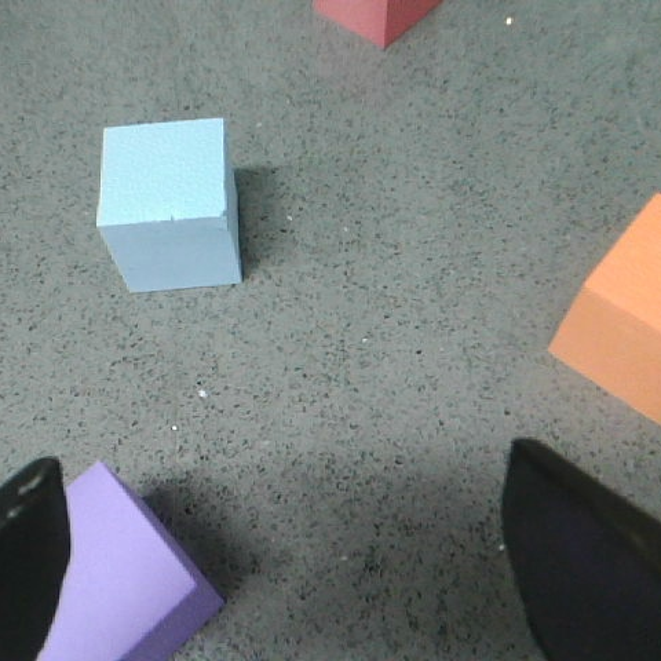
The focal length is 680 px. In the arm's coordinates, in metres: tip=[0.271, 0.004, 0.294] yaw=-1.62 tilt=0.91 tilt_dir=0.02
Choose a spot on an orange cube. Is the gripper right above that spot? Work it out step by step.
Orange cube: pixel (643, 327)
Where the gripper would land: (341, 632)
Gap right in the image ≈ 0.125 m
Gap up in the image ≈ 0.099 m
Image right, in the arm's axes = (cos(yaw), sin(yaw)) = (cos(-1.62), sin(-1.62)) = (-0.049, -0.999)
Image up, in the arm's axes = (-sin(yaw), cos(yaw)) = (0.999, -0.049)
Move = gap right × image right + gap up × image up = 0.125 × (-0.049, -0.999) + 0.099 × (0.999, -0.049) = (0.093, -0.130) m
Target = tip + move = (0.271, 0.004) + (0.093, -0.130) = (0.364, -0.126) m
Distance to move = √(0.093² + (-0.130)²) = 0.160 m
Lined up (within 0.02 m)? 0.160 ≥ 0.02, so no
